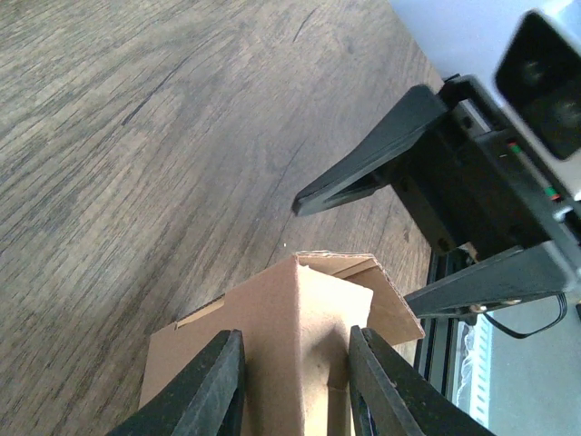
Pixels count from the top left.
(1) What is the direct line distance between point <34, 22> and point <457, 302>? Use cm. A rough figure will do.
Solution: 25cm
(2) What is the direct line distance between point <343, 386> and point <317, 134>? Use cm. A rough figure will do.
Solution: 26cm
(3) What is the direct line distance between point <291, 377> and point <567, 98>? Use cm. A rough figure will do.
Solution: 12cm
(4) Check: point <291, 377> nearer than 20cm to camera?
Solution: Yes
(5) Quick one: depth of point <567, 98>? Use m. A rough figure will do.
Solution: 0.11m
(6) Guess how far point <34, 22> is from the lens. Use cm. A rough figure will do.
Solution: 19cm
